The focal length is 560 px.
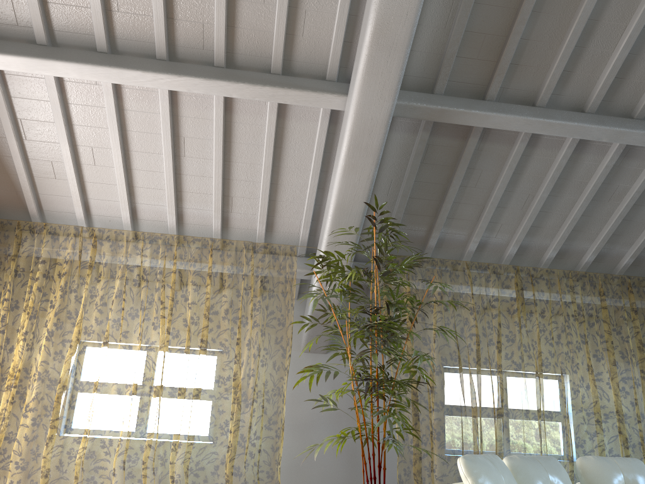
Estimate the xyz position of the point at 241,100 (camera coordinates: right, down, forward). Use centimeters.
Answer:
(-65, -114, 450)

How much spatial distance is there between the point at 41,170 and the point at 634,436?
9992mm

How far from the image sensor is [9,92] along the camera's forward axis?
4.43 meters

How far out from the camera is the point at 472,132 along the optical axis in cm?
468

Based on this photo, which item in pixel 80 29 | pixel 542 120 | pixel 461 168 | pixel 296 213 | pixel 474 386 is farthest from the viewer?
pixel 474 386

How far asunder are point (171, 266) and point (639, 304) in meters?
9.76

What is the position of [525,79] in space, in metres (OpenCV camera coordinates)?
(1.59, -1.28, 4.40)

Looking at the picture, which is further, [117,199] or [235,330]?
[235,330]

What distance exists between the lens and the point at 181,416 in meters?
16.6

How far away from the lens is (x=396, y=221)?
5.39 metres

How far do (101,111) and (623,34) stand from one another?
408 centimetres

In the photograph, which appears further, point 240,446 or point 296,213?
point 240,446

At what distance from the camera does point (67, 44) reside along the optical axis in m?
4.15

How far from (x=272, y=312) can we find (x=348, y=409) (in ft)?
21.5

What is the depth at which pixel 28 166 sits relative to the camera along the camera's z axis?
4944 mm

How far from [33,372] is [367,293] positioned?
783 cm

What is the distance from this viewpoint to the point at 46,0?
3.92 metres

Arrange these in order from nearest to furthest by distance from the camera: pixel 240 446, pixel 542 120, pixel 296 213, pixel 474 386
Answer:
pixel 542 120 → pixel 296 213 → pixel 474 386 → pixel 240 446

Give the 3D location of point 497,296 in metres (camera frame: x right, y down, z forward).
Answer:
(3.33, 1.04, 10.64)

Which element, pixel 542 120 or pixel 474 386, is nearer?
pixel 542 120

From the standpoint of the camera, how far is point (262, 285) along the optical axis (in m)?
12.2

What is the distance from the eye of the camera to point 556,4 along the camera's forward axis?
3.99 m

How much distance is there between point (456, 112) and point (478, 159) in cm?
78
